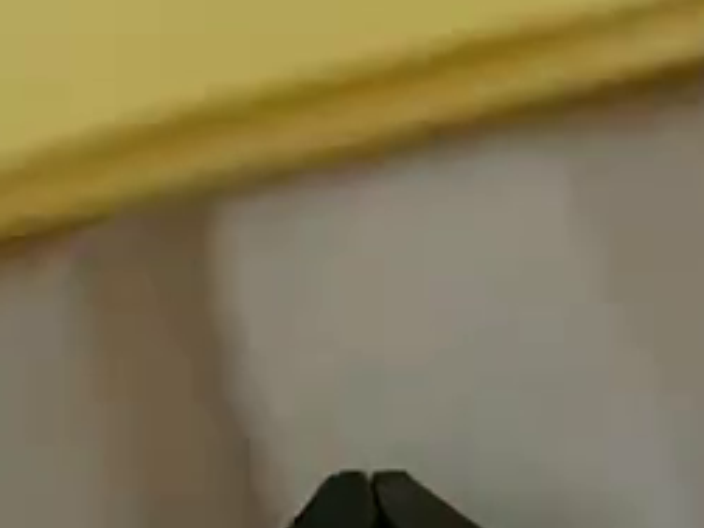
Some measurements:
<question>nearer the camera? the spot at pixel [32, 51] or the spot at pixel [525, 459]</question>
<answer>The spot at pixel [525, 459].</answer>
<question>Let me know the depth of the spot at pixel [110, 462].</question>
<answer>11.6 centimetres.</answer>
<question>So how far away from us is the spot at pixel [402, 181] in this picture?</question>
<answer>12.3 centimetres.</answer>
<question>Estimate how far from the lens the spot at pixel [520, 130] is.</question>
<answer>12.3 centimetres.</answer>
